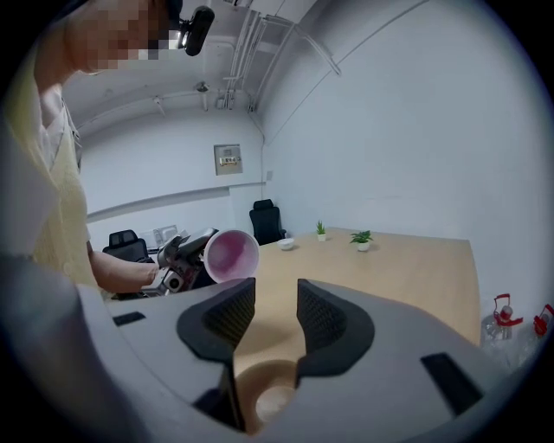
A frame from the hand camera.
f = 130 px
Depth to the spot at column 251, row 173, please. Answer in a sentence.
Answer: Measured from the camera, the spot at column 251, row 173 is 230 cm away.
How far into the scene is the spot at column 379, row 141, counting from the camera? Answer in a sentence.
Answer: Relative to the camera, the spot at column 379, row 141 sits at a depth of 65 cm.
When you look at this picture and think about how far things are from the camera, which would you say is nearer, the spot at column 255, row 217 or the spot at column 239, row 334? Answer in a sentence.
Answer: From the camera's viewpoint, the closer of the spot at column 255, row 217 and the spot at column 239, row 334 is the spot at column 239, row 334.
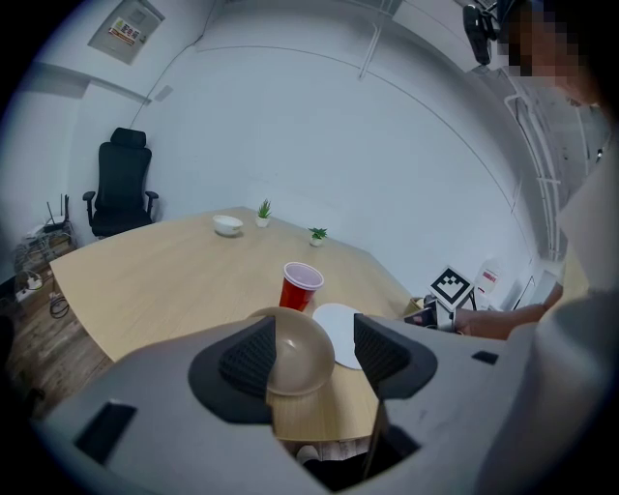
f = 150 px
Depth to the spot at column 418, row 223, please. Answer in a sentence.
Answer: Measured from the camera, the spot at column 418, row 223 is 108 cm away.
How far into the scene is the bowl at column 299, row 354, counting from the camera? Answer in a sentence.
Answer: Relative to the camera, the bowl at column 299, row 354 sits at a depth of 19 cm.
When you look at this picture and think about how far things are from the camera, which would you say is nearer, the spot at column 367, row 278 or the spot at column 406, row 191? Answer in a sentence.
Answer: From the camera's viewpoint, the closer of the spot at column 367, row 278 and the spot at column 406, row 191 is the spot at column 367, row 278.
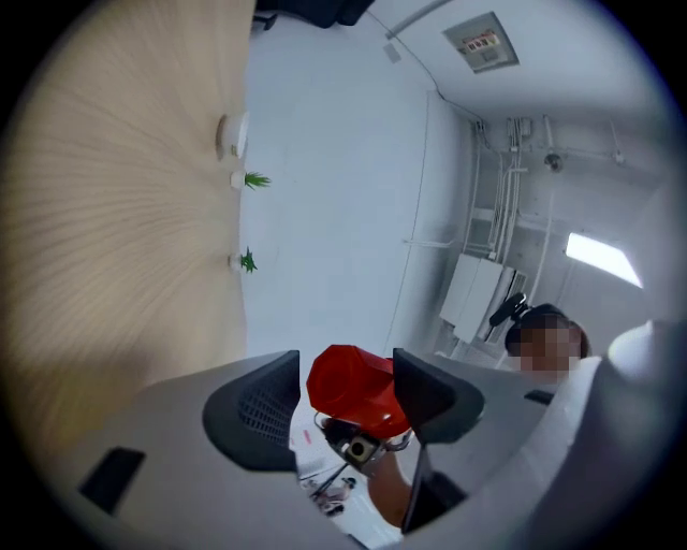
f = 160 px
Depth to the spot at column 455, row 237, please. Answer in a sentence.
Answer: Measured from the camera, the spot at column 455, row 237 is 188 cm away.
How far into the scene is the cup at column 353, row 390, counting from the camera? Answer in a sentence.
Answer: Relative to the camera, the cup at column 353, row 390 sits at a depth of 10 cm.
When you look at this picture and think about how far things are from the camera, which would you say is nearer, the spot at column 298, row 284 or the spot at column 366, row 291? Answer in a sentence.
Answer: From the camera's viewpoint, the closer of the spot at column 298, row 284 and the spot at column 366, row 291 is the spot at column 298, row 284.
